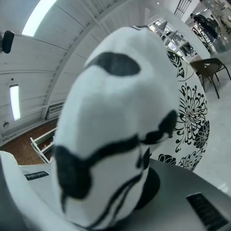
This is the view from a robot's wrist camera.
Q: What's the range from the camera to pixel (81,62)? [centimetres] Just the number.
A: 214.2
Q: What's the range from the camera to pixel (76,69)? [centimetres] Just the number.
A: 225.8
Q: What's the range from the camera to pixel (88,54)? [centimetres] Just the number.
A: 202.9
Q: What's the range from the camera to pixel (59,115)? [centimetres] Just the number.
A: 348.2
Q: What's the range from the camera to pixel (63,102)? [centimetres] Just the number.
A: 321.5
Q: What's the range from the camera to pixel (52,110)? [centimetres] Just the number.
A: 274.3
